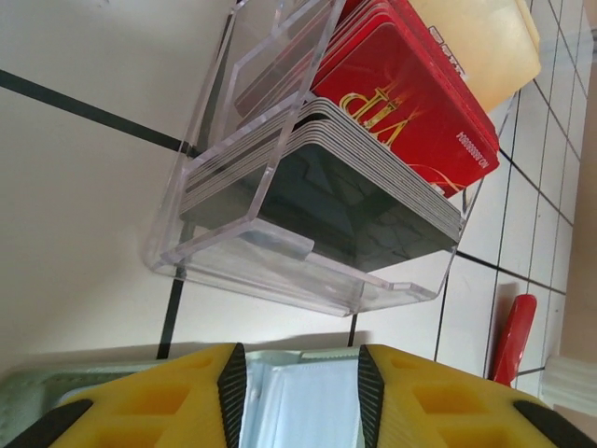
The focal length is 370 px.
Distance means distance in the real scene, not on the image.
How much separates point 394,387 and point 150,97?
0.105m

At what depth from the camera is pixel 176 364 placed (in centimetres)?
7.7

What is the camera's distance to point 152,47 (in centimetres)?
11.3

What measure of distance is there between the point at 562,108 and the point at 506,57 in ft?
1.397

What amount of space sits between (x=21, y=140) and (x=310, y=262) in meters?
0.082

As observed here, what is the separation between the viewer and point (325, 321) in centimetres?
17.4

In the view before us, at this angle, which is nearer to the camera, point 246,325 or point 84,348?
point 84,348

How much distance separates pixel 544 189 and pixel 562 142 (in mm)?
96

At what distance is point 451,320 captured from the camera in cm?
27.0

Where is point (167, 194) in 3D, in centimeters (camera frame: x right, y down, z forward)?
(-4.2, -1.0, 11.9)

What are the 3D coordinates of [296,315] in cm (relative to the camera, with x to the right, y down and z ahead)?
(0.0, 3.9, 16.1)

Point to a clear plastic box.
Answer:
(242, 252)

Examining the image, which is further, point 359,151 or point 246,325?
point 246,325

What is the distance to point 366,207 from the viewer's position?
0.362 ft

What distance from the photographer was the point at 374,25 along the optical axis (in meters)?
0.088

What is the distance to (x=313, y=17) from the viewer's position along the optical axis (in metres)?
0.094

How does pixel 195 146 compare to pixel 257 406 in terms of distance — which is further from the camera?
pixel 257 406

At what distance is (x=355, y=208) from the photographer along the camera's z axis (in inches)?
4.36
